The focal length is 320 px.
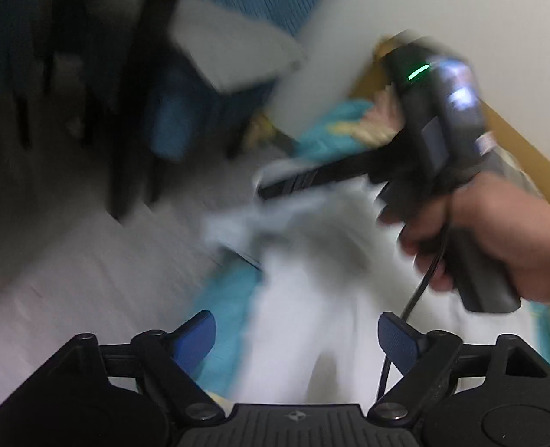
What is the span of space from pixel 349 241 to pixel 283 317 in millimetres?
118

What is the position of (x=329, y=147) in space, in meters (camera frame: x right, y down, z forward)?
(0.080, -0.115, 0.471)

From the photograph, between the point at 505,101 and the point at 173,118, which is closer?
the point at 173,118

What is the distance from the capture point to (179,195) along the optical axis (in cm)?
82.0

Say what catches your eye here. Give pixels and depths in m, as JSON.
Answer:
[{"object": "teal cloth", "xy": [230, 319], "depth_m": 0.222}, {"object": "yellow headboard", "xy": [525, 145], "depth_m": 0.730}, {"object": "white sheet", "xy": [302, 320], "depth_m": 0.224}, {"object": "white garment", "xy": [321, 284], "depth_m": 0.256}]

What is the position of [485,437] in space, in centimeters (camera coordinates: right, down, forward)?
(3.8, 4.0, 4.1)

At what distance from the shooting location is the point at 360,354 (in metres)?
0.22

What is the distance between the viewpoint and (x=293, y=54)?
680 millimetres

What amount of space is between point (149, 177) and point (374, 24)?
2.523 ft

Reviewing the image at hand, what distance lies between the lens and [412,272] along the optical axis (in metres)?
0.31

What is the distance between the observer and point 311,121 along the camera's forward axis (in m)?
1.05

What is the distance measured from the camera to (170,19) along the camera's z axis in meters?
0.40

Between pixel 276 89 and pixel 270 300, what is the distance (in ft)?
3.10

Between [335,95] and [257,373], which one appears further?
[335,95]

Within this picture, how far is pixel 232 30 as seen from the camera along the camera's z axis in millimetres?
541

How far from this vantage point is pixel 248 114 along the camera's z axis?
83.8 centimetres

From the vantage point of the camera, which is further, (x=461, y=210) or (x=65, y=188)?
(x=65, y=188)

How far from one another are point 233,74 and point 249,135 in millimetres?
486
